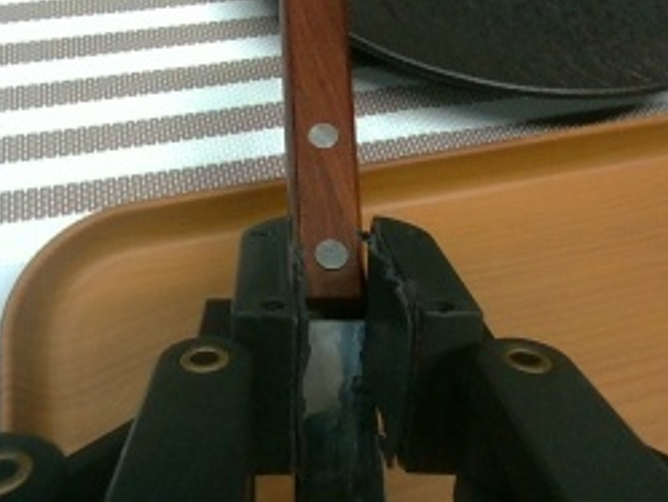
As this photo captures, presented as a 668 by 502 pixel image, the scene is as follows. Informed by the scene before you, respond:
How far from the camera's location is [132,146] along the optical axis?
0.18 meters

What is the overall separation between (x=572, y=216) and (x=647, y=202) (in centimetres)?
2.6

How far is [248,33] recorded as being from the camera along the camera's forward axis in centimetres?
21.0

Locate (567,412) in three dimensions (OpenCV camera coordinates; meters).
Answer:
(0.025, 0.017, 0.065)

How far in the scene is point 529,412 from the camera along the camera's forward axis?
64 mm

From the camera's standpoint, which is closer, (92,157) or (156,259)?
(156,259)

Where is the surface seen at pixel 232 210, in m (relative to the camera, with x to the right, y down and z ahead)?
(-0.028, -0.011, 0.158)

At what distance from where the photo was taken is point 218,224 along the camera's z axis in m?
0.16

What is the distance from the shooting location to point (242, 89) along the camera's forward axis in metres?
0.19

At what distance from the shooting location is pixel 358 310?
9.4 centimetres

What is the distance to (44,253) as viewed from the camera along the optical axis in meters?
0.14

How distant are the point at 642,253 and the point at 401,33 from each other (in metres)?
0.10

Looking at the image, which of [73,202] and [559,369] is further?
[73,202]

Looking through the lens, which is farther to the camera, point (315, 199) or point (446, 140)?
point (446, 140)

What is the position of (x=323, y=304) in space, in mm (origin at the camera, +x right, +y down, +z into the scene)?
(-2, 9, 93)

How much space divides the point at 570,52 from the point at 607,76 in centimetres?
2.0

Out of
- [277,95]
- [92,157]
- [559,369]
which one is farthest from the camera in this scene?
[277,95]

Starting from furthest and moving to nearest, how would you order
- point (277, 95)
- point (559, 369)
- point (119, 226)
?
point (277, 95) > point (119, 226) > point (559, 369)

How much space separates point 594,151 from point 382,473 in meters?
0.14

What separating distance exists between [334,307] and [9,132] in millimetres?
139

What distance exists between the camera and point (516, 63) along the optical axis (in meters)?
0.19

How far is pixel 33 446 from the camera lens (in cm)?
5.8
